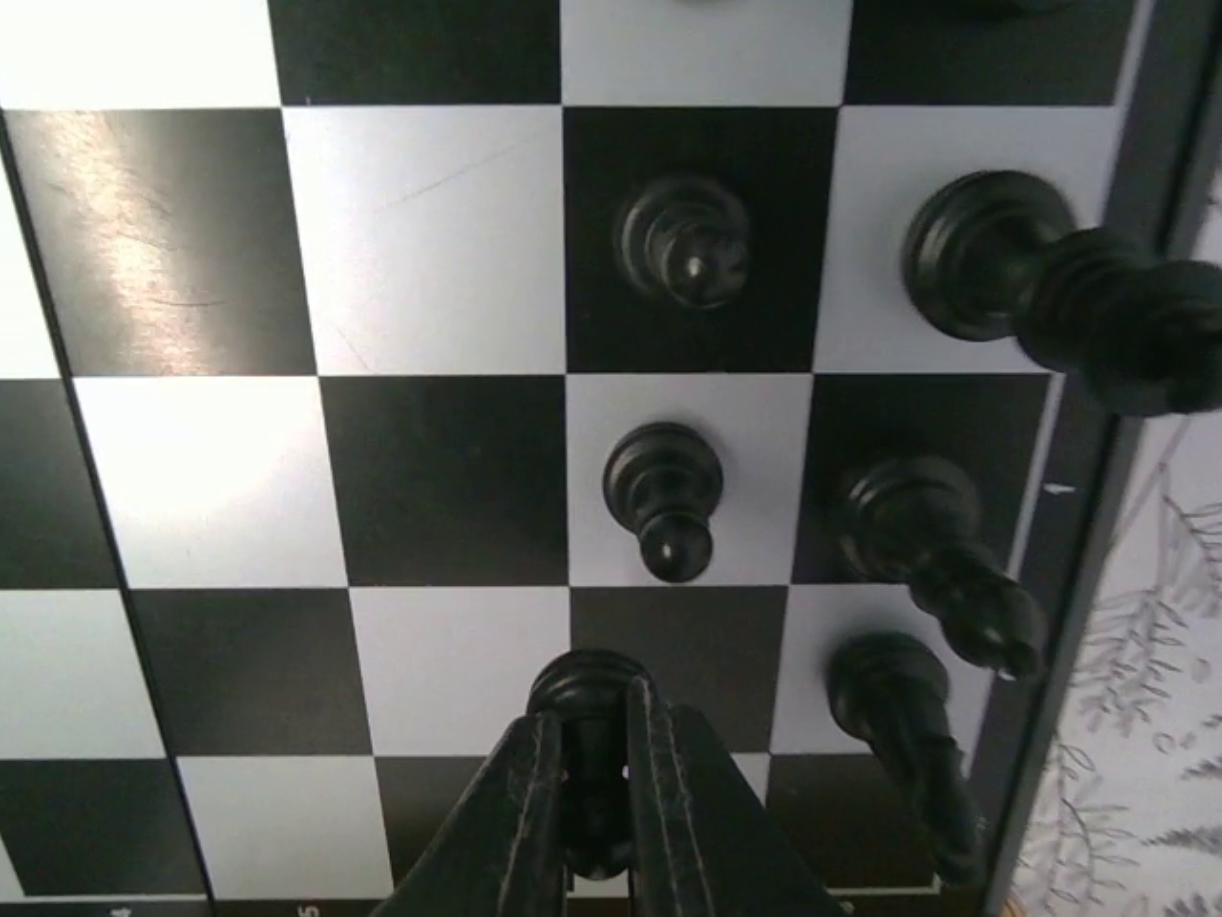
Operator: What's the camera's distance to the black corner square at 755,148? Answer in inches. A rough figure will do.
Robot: 4
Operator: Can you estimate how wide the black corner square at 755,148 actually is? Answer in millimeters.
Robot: 31
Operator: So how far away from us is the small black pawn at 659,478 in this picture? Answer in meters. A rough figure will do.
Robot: 0.10
